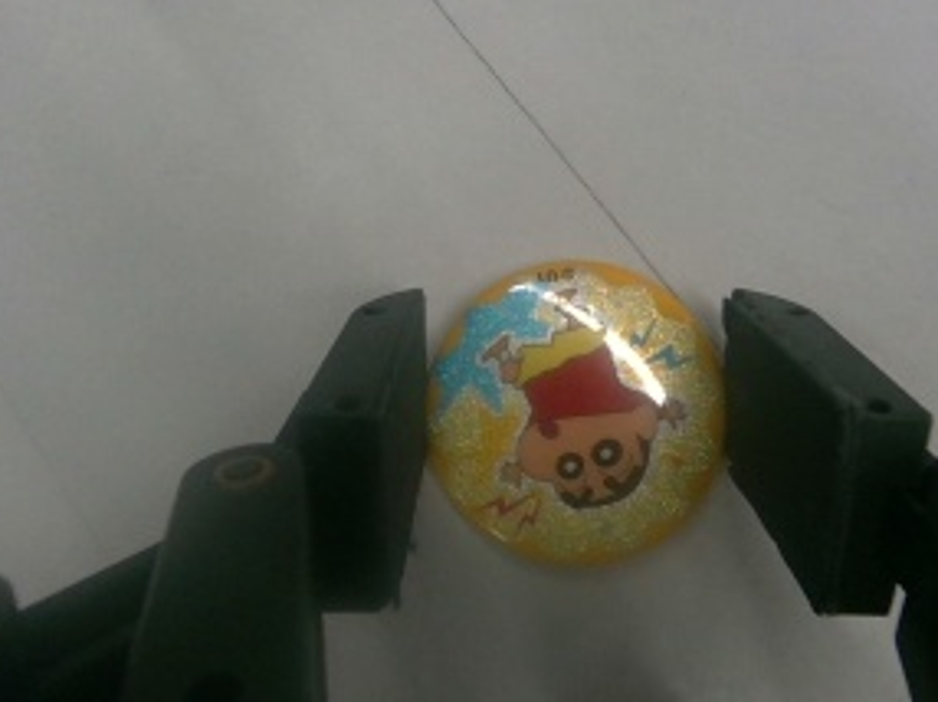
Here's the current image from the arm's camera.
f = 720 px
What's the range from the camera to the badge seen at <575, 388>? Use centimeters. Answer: 8.6 centimeters
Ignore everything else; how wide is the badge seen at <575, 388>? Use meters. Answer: 0.036 meters
